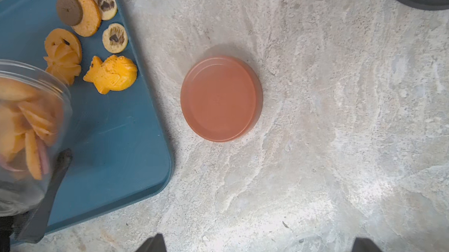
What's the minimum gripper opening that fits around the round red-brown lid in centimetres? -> 8.6
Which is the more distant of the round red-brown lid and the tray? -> tray
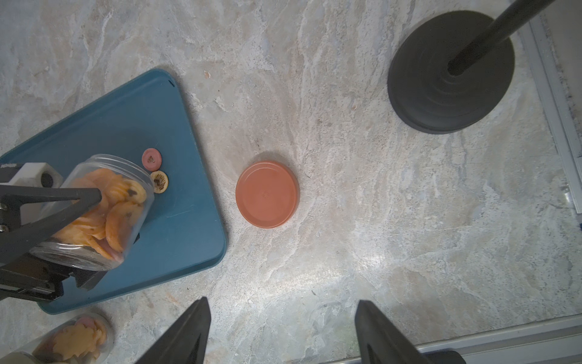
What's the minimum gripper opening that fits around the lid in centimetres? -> 8.4
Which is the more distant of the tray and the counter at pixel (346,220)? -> tray
